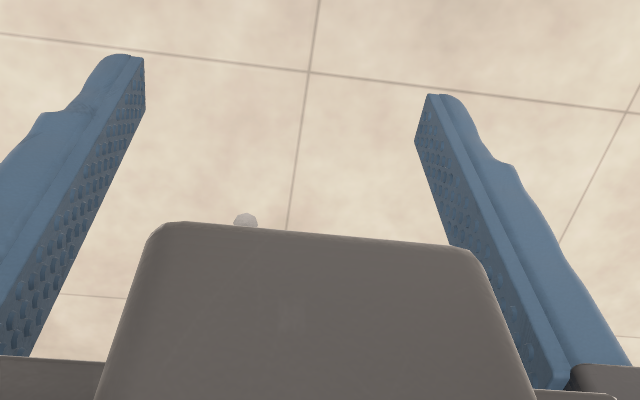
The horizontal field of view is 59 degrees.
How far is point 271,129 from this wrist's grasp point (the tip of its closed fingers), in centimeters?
88.7

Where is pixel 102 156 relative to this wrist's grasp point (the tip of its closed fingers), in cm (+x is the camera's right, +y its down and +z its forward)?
(-3.8, 2.0, -4.2)

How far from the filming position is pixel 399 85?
39.42 inches

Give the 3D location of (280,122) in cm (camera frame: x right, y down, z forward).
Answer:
(-7.3, -14.3, 103.6)

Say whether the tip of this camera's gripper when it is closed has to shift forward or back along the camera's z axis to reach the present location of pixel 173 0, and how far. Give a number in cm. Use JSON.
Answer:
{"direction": "forward", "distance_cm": 73.5}

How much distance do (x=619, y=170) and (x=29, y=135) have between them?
120.9 cm

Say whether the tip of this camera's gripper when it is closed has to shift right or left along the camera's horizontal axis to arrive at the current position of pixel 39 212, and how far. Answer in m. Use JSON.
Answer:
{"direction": "left", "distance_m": 0.039}

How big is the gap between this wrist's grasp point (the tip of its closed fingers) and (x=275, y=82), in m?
0.845

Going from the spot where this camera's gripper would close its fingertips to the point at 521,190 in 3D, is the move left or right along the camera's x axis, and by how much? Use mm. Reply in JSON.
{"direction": "right", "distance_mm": 55}

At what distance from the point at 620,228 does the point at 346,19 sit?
30.00 inches

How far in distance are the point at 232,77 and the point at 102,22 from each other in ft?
0.739

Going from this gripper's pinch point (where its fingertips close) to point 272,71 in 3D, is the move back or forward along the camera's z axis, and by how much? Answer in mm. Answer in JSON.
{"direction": "forward", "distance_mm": 811}

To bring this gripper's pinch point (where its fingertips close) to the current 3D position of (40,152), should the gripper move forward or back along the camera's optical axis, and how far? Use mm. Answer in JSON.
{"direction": "back", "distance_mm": 56}

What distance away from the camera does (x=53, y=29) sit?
36.24 inches

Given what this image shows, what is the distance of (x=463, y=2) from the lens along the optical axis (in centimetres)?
92.0

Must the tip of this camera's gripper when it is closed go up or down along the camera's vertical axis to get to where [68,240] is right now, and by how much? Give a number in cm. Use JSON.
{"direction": "down", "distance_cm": 3.7}

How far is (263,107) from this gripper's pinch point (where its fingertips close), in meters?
0.867

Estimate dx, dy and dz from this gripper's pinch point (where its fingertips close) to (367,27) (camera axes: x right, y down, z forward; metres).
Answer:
(0.089, -0.259, 0.772)

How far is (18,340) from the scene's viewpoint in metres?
0.086

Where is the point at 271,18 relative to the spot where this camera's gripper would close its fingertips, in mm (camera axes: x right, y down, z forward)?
(-70, -269, 757)
